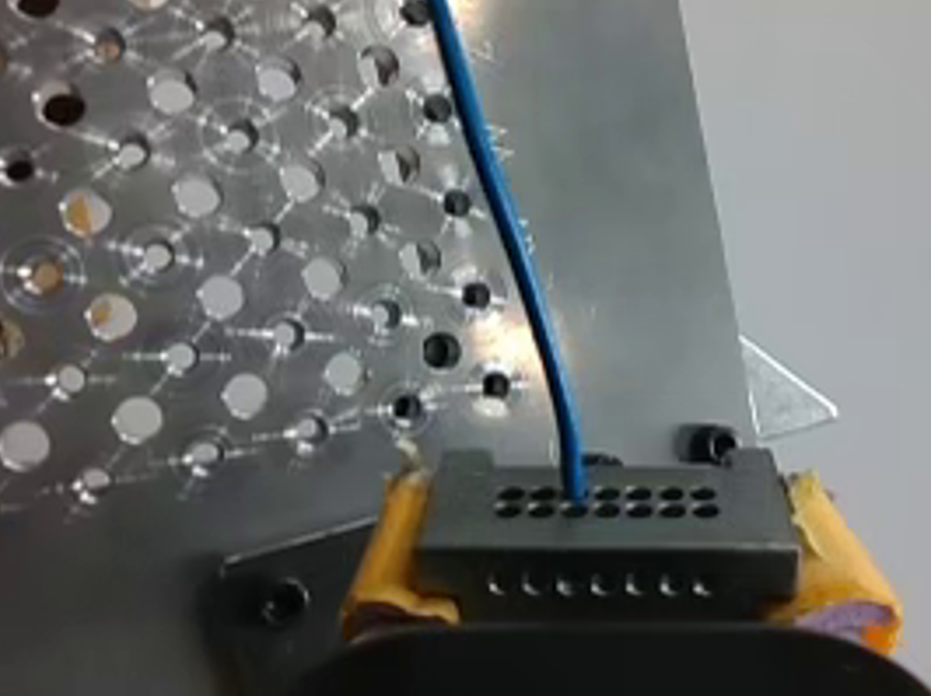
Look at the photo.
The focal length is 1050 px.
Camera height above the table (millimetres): 255
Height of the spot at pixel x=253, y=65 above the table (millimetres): 35
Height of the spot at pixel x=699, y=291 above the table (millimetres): 36
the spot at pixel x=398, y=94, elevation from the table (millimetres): 35
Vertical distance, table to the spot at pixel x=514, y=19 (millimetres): 34
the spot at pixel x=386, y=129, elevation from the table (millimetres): 35
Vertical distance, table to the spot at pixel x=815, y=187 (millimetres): 0
